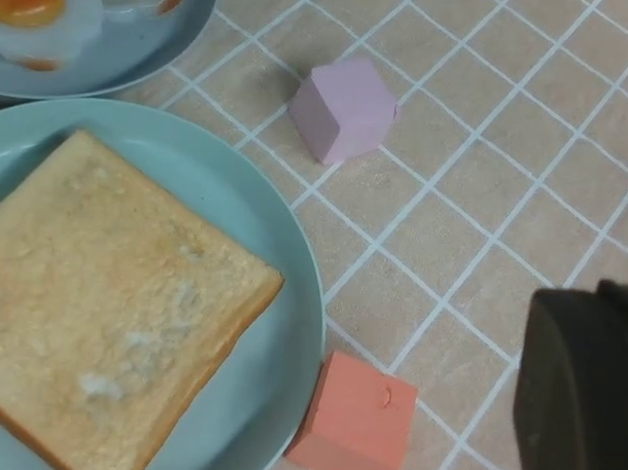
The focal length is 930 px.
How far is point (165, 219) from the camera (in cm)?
39.2
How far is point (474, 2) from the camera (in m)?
0.556
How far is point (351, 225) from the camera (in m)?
0.436
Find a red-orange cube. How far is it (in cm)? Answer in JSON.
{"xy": [349, 444], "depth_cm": 33.8}
